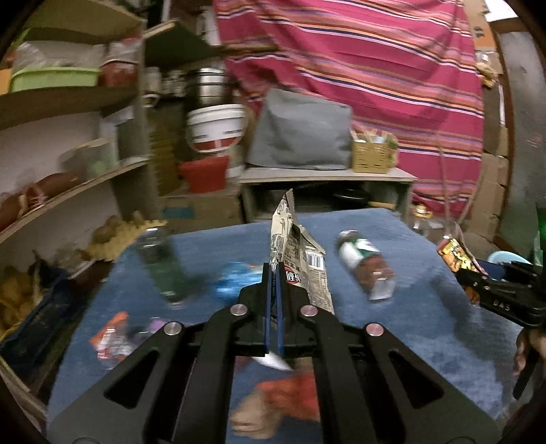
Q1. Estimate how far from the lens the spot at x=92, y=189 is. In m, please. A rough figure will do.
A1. 0.64

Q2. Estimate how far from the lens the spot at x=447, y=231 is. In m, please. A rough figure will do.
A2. 1.14

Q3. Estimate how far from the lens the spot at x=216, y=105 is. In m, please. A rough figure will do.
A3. 0.92

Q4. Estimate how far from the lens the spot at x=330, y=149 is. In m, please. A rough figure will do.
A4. 0.84

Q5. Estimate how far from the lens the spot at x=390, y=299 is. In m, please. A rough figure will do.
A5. 0.27

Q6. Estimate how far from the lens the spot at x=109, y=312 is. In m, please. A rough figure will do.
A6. 0.27

